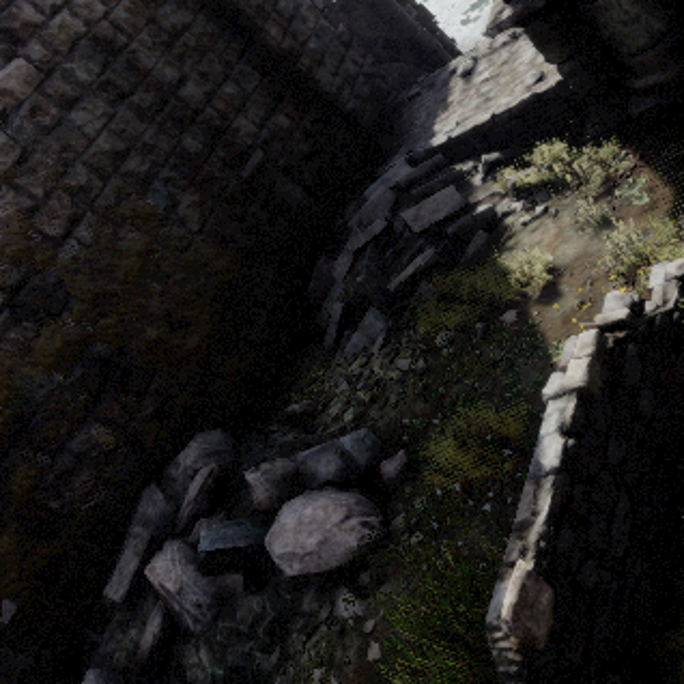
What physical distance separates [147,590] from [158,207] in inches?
165

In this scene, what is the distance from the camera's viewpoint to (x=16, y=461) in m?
6.98

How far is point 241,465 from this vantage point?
24.7ft

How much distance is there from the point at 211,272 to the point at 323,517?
12.3 ft

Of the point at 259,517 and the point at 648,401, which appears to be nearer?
the point at 648,401

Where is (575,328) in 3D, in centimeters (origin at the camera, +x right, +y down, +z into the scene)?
(198, -16, 597)

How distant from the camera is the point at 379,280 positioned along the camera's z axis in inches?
320

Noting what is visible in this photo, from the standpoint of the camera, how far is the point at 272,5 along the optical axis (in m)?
9.39

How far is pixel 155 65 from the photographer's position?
27.6 ft

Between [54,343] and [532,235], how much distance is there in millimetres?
5170

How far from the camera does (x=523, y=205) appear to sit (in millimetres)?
7704

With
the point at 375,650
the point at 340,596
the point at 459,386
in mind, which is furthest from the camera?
the point at 459,386

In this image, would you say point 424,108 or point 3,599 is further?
point 424,108

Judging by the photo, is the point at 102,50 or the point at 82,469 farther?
the point at 102,50

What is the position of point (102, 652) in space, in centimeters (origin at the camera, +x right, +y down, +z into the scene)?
(-216, 271, 670)

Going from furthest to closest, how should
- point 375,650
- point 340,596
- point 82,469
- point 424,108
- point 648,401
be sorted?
1. point 424,108
2. point 82,469
3. point 340,596
4. point 375,650
5. point 648,401

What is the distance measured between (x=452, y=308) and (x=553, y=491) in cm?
347

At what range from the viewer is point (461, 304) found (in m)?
7.12

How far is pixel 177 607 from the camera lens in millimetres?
6168

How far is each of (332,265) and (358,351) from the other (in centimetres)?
152

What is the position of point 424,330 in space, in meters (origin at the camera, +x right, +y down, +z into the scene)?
(0.87, -0.17, 7.38)

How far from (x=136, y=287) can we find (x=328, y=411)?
262cm

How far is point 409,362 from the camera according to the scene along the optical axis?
716 cm
